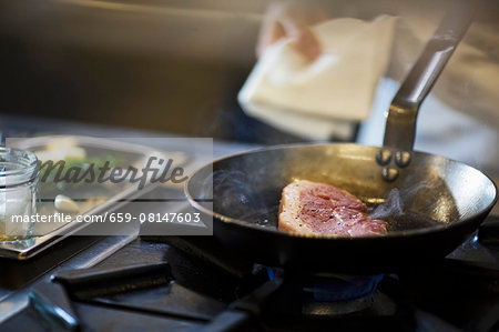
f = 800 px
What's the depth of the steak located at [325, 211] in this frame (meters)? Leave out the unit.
0.704

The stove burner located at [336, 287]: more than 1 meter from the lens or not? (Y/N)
N

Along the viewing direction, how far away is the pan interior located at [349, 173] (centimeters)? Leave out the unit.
78.9

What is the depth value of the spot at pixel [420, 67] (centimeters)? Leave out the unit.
76.1

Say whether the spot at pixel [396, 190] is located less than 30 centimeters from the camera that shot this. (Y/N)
N

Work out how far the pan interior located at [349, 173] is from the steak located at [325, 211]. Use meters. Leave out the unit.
0.096

